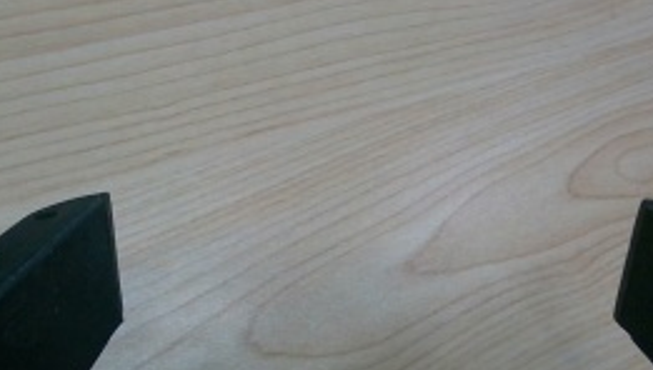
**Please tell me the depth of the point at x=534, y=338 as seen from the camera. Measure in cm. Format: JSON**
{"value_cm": 12.7}

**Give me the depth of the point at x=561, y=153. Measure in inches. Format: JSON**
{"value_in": 6.5}

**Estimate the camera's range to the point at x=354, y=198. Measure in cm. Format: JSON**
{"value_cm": 14.7}

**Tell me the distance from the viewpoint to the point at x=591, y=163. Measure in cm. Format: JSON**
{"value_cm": 16.5}

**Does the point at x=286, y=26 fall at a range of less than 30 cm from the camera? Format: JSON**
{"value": true}

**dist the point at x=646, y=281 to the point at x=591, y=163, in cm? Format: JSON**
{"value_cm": 8.2}

